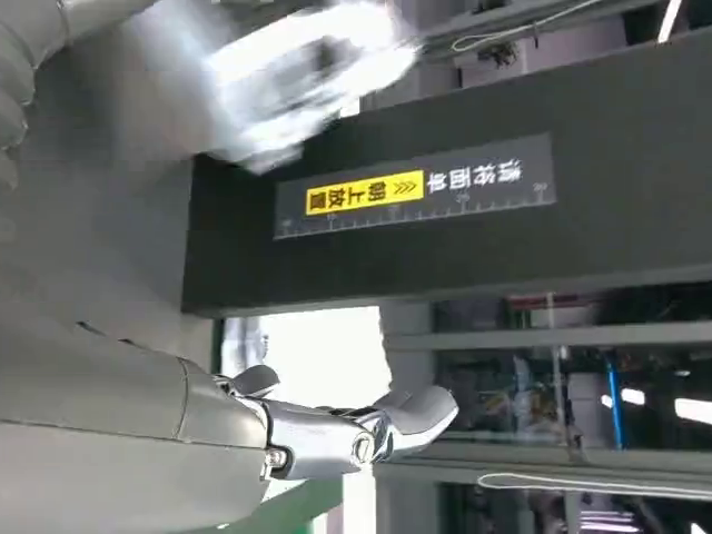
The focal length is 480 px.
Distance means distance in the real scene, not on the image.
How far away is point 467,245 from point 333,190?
0.114 meters

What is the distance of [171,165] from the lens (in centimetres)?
41.1

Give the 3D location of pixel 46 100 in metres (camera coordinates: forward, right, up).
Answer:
(0.306, -0.205, 0.110)

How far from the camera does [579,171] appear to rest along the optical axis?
1.021 ft

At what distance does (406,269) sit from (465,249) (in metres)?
0.042

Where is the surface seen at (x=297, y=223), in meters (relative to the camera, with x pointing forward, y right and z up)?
(0.379, -0.047, 0.035)

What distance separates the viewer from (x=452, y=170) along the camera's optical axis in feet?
1.125

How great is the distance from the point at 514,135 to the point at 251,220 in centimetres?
21.0

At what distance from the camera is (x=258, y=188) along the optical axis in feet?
1.317

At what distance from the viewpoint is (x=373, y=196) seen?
0.360m

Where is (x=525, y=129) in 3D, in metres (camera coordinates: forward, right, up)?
(0.331, 0.114, 0.093)

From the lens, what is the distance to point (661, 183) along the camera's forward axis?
0.293 metres

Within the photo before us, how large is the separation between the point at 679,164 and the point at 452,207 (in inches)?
5.28

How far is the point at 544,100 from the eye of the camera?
0.331m

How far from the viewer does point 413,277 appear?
1.096ft

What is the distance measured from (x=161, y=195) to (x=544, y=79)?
0.305 m

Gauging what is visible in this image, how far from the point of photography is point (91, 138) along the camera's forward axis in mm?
336

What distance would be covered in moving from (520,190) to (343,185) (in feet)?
0.423

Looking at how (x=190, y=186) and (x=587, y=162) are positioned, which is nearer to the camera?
(x=587, y=162)

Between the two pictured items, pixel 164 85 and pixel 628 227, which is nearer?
pixel 628 227
